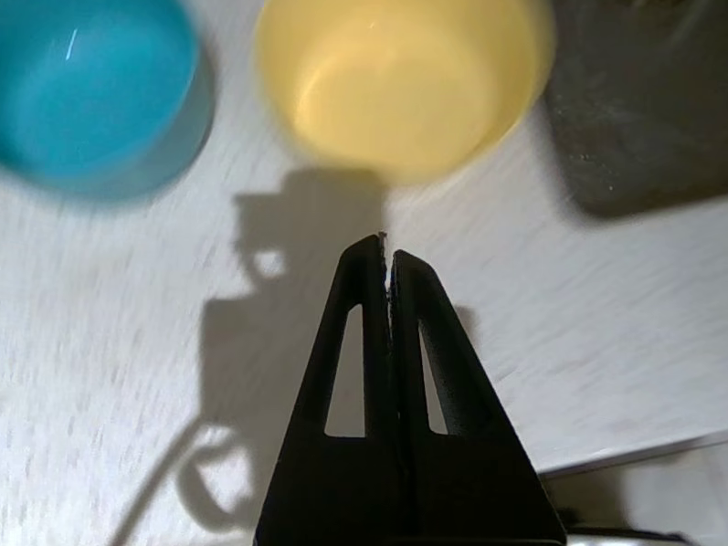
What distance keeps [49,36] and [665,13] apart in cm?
32.6

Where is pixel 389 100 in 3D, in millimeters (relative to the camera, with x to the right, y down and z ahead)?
(13, -90, 314)

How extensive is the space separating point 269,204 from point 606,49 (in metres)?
0.20

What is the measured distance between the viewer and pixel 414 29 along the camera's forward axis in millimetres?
315

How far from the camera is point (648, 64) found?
32.4 centimetres

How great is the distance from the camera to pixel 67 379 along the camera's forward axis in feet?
0.90

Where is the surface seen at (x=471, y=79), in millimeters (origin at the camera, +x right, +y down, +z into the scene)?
(55, -100, 315)

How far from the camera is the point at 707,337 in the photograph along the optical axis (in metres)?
0.29

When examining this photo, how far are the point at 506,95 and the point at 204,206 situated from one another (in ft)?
0.52

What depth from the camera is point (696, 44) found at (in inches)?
12.90

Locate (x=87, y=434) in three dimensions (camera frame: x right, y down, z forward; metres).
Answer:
(-0.129, 0.075, 0.268)

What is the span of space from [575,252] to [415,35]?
0.455 ft

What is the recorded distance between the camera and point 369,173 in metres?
0.30

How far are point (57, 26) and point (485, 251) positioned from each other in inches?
9.66

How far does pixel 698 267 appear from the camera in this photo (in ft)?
0.98

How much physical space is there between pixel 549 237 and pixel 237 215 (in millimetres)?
155

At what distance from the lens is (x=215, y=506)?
263 mm

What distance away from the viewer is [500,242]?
0.978ft
